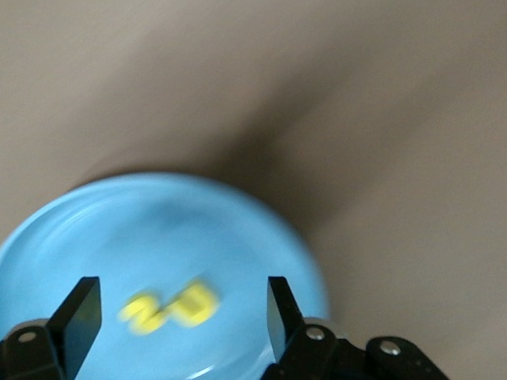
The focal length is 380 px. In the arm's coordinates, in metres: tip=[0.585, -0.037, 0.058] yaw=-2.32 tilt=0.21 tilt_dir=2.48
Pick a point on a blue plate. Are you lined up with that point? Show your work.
Blue plate: at (183, 249)
Where the gripper would land: (187, 228)
Offset right in the image ~ -0.003 m
Offset up in the image ~ -0.013 m
Image right, in the arm's axes = (cos(yaw), sin(yaw)) = (cos(-2.32), sin(-2.32)) = (-0.681, -0.732)
Image up, in the arm's axes = (-sin(yaw), cos(yaw)) = (0.732, -0.681)
Move = offset right * image right + offset up * image up = -0.003 * (-0.681, -0.732) + (-0.013) * (0.732, -0.681) = (-0.007, 0.011) m
Goal = tip + move = (0.585, -0.037) + (-0.007, 0.011) = (0.578, -0.026) m
Distance to move = sqrt((-0.007)**2 + 0.011**2) = 0.013 m
Lined up (within 0.02 m)? 0.013 < 0.02, so yes
